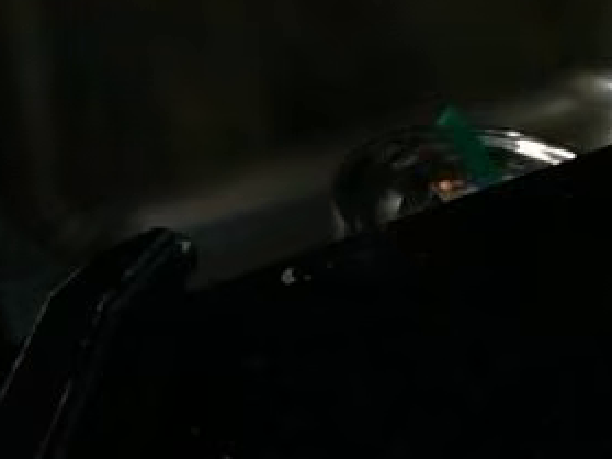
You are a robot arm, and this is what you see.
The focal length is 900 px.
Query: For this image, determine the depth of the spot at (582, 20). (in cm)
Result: 62
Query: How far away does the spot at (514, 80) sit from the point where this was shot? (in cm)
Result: 63
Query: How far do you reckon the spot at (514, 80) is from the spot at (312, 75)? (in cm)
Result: 16
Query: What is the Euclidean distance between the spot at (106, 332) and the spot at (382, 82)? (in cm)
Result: 53
